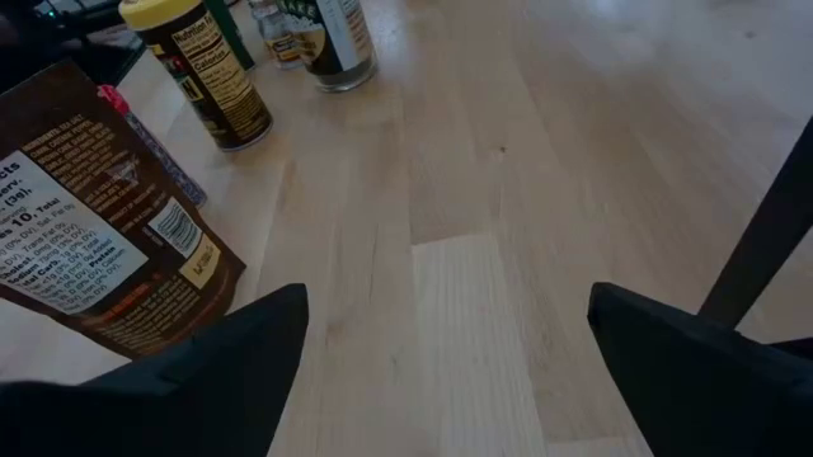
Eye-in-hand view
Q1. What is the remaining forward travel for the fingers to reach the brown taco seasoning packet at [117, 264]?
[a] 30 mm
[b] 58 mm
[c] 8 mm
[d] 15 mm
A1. b

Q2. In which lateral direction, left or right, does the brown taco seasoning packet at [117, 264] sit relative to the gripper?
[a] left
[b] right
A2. a

